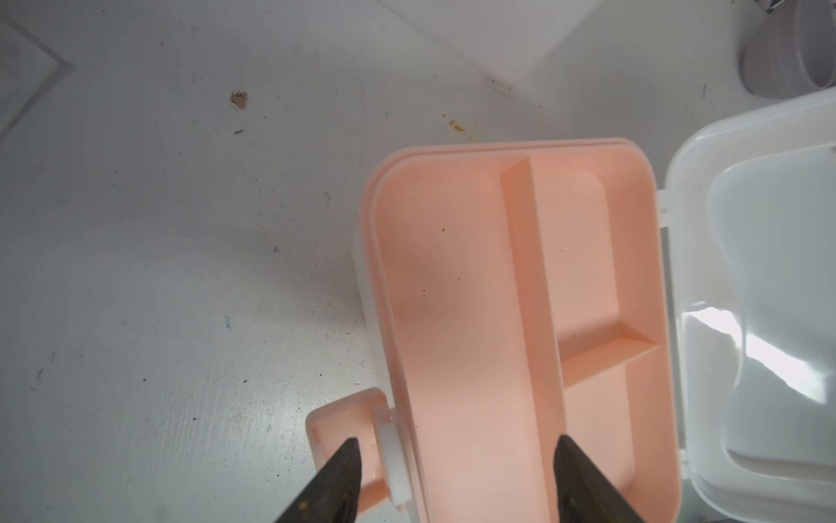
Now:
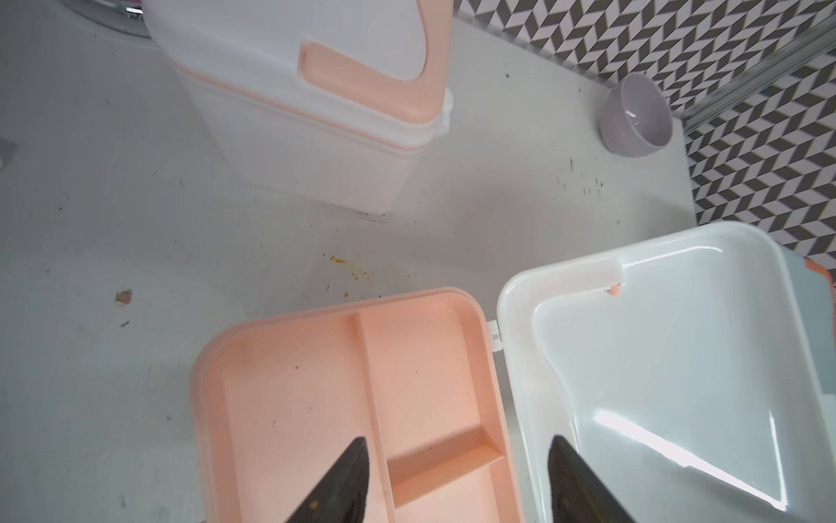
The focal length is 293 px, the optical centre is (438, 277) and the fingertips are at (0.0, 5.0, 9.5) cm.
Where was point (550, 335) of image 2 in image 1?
[727, 211]
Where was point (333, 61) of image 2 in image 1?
out of view
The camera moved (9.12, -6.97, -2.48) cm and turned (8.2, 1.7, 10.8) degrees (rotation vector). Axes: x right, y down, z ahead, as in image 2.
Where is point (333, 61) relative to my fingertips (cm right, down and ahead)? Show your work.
Match in image 1: out of view, so can't triangulate
Depth by eye ≈ 17.1 cm
Right of the camera ≈ -6.2 cm
Down from the camera ≈ -11.9 cm
From the fingertips = (right, down, depth) − fingertips = (-6.2, -11.9, 17.1) − (0.0, 5.0, 9.5) = (-6.2, -16.9, 7.6) cm
Between the fingers? no
